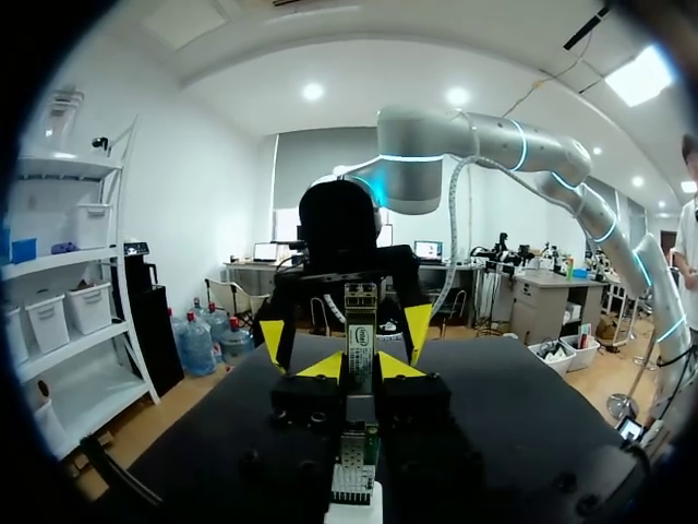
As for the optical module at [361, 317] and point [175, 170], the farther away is point [175, 170].
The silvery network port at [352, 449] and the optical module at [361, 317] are 92 millimeters apart.
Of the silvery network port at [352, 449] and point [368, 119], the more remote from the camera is point [368, 119].
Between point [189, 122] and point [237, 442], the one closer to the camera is point [237, 442].
